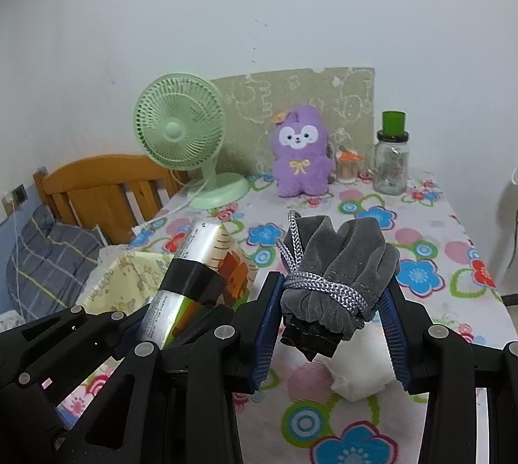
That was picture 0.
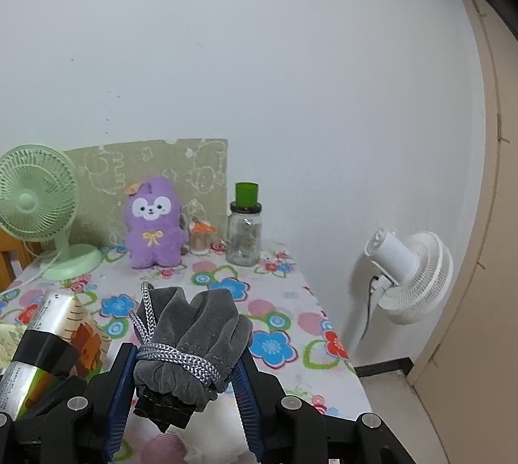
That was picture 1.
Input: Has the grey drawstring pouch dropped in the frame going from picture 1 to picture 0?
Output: no
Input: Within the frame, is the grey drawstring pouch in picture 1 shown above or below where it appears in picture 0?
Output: below
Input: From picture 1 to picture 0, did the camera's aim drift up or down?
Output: down
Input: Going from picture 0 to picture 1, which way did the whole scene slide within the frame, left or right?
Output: left
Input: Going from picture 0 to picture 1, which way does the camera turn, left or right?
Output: right
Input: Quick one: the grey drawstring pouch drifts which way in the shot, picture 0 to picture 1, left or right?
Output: left
